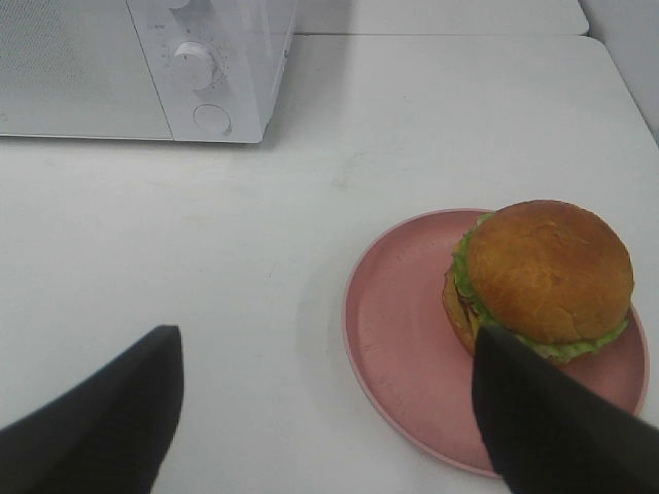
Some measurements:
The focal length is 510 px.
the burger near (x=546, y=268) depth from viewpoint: 0.314 m.
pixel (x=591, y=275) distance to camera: 0.310 m.
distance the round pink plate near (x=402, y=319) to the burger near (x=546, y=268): 0.122 m.
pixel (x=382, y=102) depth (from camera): 0.590 m.
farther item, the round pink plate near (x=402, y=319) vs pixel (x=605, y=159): Pixel (x=605, y=159).
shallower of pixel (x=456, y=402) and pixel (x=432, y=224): Pixel (x=456, y=402).
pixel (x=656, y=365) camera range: 0.370 m.
